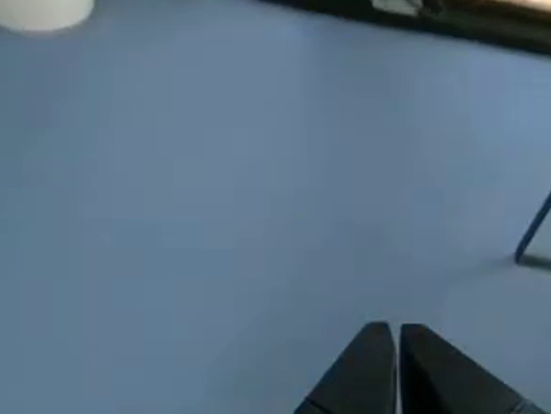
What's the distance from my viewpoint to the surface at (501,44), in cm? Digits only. 62.8
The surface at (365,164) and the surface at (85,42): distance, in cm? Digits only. 26.8
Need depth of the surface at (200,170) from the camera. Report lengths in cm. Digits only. 47.0
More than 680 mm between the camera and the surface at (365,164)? no
